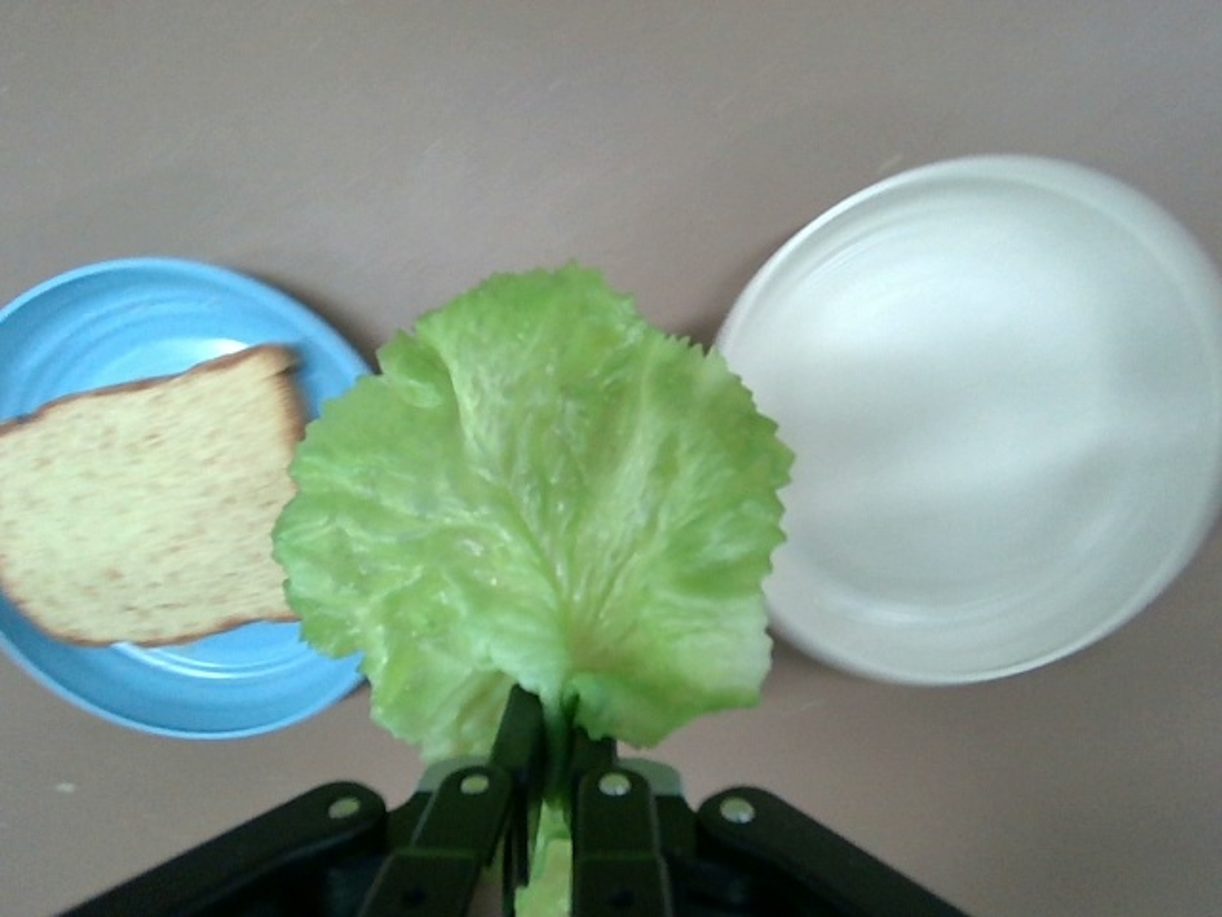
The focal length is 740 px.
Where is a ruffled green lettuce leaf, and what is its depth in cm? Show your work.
Pixel: (547, 497)
Opposite edges: (276, 528), (777, 493)
Span in the image = √((777 - 276)² + (528 - 493)²) = 502 px
Real span ≈ 10.7 cm
Depth = focal length × real span / span in the image = 740 × 10.7 / 502 = 15.8 cm
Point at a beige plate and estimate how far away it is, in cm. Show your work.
Pixel: (974, 423)
Opposite edges: (939, 162), (1038, 664)
Span in the image = √((1038 - 939)² + (664 - 162)²) = 512 px
Real span ≈ 20.3 cm
Depth = focal length × real span / span in the image = 740 × 20.3 / 512 = 29.3 cm
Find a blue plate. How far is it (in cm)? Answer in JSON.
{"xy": [117, 316], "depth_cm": 29.6}
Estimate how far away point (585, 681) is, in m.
0.144
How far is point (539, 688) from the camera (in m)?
0.145
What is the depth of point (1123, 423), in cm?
29.2
